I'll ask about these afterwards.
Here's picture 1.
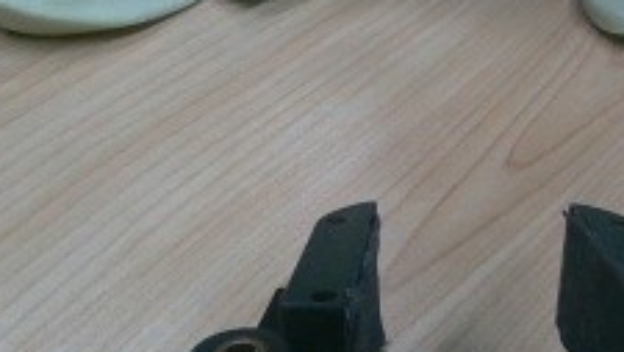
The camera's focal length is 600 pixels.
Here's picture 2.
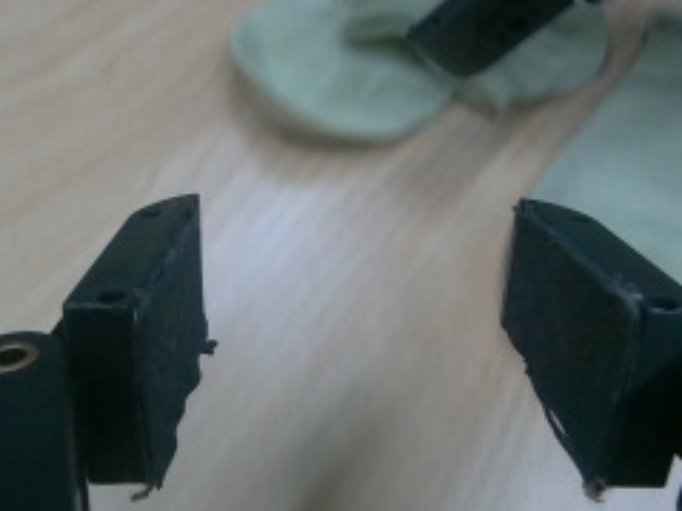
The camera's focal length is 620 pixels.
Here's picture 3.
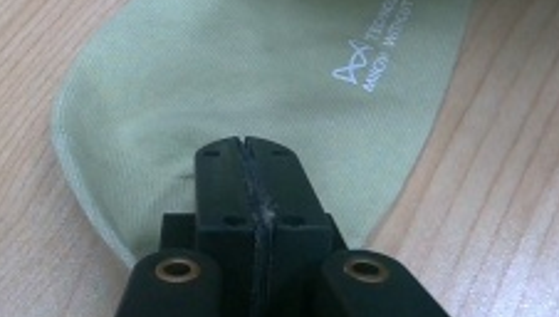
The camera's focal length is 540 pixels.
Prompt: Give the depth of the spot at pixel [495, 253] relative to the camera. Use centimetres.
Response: Its depth is about 11.6cm.

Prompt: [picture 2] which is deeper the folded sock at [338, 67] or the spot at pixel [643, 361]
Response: The folded sock at [338, 67] is further away.

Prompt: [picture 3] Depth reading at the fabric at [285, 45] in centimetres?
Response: Approximately 13.4cm.

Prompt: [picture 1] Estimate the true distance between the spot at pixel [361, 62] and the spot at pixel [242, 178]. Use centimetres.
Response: About 5.5cm apart.

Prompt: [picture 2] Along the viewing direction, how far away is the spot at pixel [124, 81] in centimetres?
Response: The spot at pixel [124, 81] sits about 20.4cm away.

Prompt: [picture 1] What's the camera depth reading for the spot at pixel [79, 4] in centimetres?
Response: I'd estimate 19.5cm.

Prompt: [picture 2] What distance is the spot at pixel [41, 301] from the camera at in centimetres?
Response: I'd estimate 15.6cm.

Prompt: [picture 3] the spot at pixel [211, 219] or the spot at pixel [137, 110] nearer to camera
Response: The spot at pixel [211, 219], by the look of it.

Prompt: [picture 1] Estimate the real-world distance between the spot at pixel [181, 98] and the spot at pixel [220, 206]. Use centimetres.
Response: Around 4.1cm.

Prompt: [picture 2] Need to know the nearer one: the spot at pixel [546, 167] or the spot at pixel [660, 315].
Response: Going with the spot at pixel [660, 315].

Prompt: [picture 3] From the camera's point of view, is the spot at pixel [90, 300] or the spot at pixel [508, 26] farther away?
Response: The spot at pixel [508, 26] is further.

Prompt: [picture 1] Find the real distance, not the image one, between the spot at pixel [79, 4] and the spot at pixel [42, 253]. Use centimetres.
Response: Around 8.3cm.

